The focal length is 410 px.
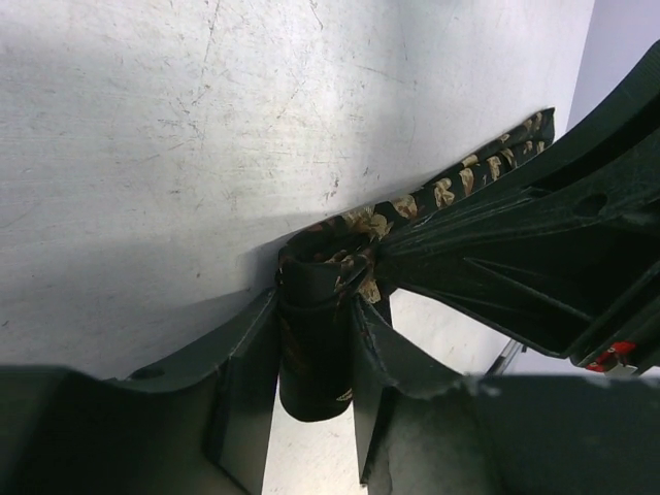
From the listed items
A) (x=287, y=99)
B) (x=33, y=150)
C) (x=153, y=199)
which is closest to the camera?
(x=33, y=150)

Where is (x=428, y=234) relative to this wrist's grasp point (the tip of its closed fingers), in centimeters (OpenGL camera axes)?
(4.3, 2.4, -0.5)

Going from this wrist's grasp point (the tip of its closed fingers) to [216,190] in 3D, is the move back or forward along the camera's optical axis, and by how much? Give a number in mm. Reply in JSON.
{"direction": "back", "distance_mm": 29}

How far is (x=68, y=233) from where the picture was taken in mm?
90

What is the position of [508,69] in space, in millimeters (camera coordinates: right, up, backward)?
(148, 149, -328)

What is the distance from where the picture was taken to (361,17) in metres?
0.16

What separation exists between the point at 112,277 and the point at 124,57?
5.2 centimetres

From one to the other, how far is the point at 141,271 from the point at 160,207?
0.058 ft

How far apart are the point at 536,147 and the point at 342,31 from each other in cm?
33.3

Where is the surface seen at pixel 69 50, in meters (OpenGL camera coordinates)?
(-0.053, 0.042, -0.082)

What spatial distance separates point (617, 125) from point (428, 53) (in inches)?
4.47

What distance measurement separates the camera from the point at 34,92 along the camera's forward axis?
0.08 m

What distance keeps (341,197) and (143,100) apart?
93mm

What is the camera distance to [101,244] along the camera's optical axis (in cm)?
9.7

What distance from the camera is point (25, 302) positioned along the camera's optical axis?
86mm

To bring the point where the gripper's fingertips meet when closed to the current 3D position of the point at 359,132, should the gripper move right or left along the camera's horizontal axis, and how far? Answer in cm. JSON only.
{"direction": "right", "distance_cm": 1.9}

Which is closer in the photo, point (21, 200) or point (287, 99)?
point (21, 200)

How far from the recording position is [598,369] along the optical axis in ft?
0.49

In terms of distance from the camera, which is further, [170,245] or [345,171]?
[345,171]

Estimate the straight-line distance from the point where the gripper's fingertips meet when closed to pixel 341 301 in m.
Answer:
0.02

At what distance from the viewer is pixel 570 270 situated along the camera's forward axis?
14.2 centimetres

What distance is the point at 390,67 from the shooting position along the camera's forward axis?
0.18m

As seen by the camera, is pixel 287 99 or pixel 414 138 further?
pixel 414 138

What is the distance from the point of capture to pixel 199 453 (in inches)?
2.39

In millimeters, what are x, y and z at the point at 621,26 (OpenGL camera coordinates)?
(451, 347, -617)

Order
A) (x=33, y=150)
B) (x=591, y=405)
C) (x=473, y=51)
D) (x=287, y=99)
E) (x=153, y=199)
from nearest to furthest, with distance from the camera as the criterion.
(x=591, y=405) → (x=33, y=150) → (x=153, y=199) → (x=287, y=99) → (x=473, y=51)

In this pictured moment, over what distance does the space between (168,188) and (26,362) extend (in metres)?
0.05
